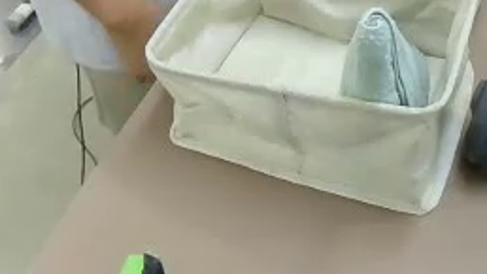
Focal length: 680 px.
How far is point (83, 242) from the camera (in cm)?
60.1
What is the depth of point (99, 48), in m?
0.86
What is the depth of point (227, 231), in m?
0.61
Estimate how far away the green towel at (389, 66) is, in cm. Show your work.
Physical size: about 6.4 cm
Edge pixels: (382, 102), (398, 26)
Apparent size = sqrt((398 - 382)^2 + (102 - 26)^2) = 78 px
Depth = focal length * physical size / apparent size = 680 * 6.4 / 78 = 55.8 cm
